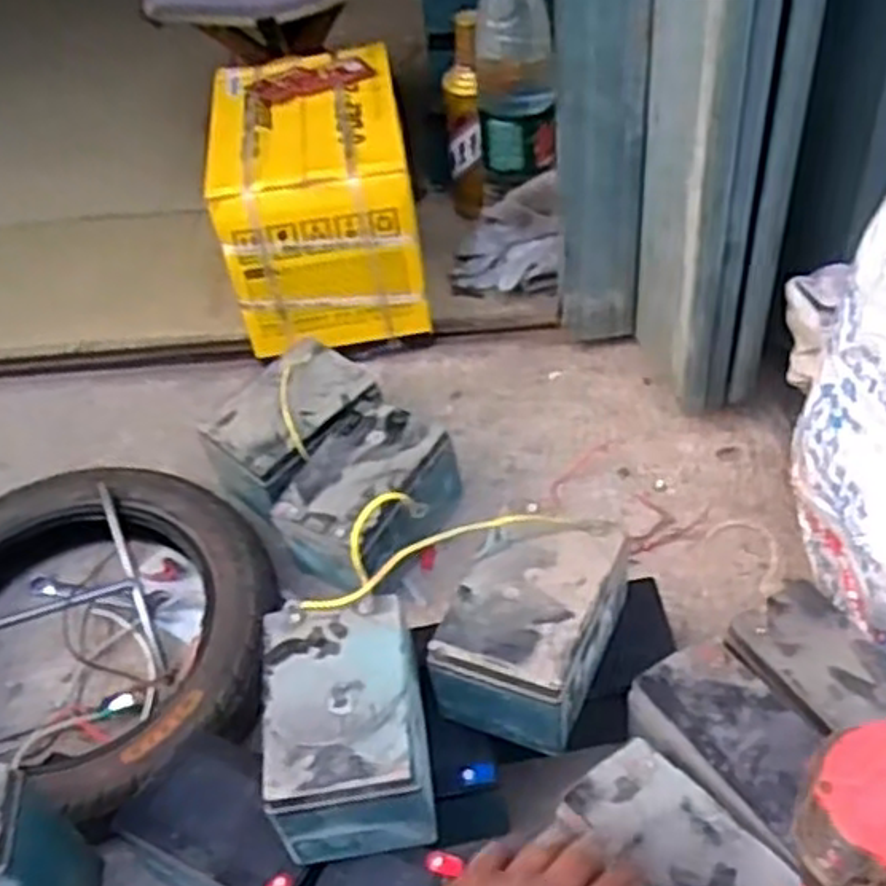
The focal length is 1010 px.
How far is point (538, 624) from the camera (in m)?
0.696
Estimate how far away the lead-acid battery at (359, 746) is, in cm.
70.1
